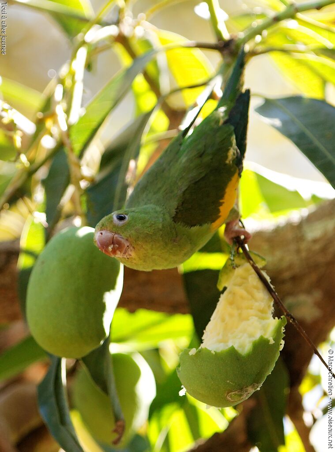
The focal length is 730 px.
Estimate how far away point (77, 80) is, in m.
0.584
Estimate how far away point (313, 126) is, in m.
0.527
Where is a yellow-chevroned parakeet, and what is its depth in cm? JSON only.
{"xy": [183, 190], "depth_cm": 46.6}
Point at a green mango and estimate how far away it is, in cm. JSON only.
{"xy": [234, 344], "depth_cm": 41.6}
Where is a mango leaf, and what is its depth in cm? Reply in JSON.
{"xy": [114, 172], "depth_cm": 56.1}
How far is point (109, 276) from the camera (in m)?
0.463
